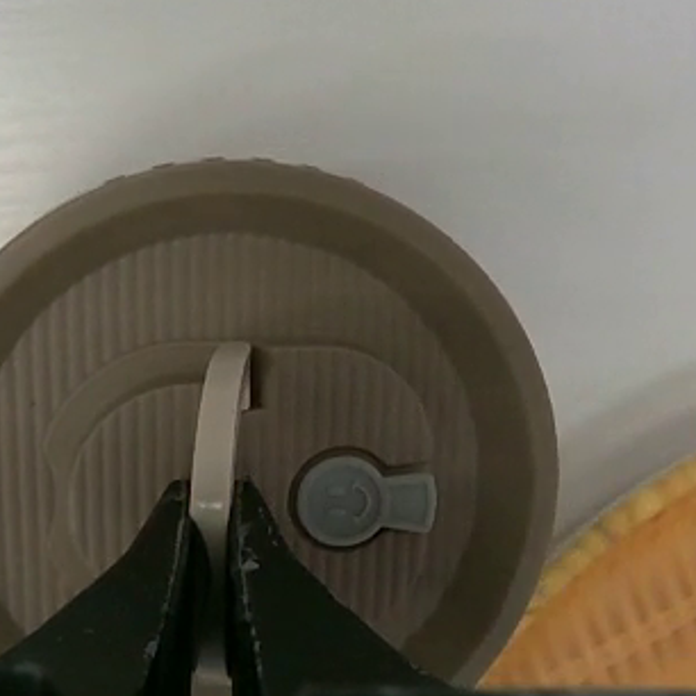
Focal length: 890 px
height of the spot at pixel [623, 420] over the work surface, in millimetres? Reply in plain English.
It's 0 mm up.
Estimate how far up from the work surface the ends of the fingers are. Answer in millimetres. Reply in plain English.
I'd estimate 62 mm.
